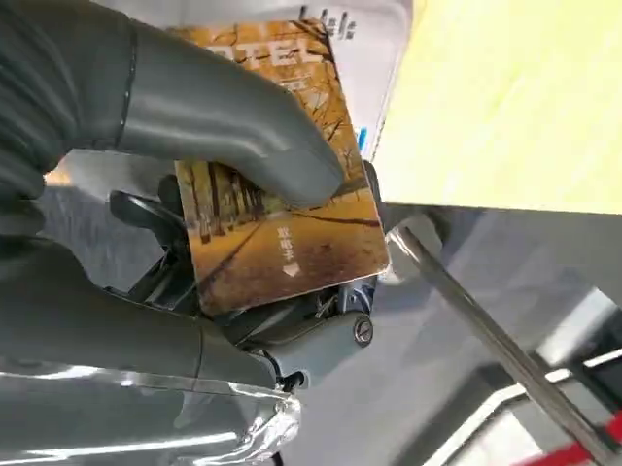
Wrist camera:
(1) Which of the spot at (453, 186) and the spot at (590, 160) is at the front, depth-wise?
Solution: The spot at (453, 186)
